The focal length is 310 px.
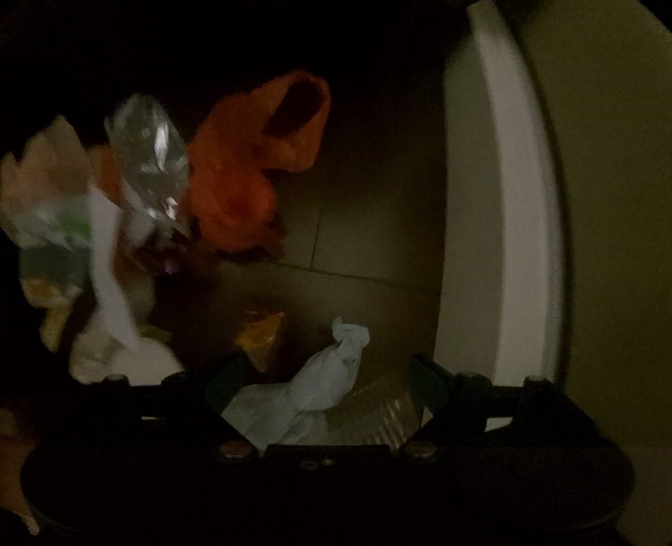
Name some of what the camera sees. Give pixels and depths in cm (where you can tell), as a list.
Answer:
- small yellow scrap [260, 335]
- orange bag [243, 168]: 22.3 cm
- pale crumpled tissue [311, 390]: 20.9 cm
- clear ribbed cup [378, 416]
- tiled floor [357, 209]: 28.6 cm

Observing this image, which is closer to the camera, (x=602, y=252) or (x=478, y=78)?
(x=602, y=252)

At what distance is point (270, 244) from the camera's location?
0.262 m

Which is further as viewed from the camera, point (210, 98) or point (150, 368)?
point (210, 98)

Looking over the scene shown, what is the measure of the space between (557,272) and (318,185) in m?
0.217

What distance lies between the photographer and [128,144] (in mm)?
191

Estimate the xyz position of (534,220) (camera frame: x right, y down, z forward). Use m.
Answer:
(0.126, -0.040, 0.163)

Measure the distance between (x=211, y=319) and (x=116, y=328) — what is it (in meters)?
0.087

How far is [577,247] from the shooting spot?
0.475 ft

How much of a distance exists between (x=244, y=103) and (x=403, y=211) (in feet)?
0.577

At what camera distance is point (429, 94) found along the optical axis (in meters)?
0.309

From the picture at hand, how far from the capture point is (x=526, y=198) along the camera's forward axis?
165mm

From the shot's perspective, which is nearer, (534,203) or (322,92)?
(534,203)

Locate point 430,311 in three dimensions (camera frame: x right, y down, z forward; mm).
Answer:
(88, 24, 274)

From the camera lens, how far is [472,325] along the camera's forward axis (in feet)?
0.646

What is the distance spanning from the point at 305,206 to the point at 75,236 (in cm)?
20.9

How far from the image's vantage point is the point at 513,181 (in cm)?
16.8

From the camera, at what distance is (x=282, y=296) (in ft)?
0.879
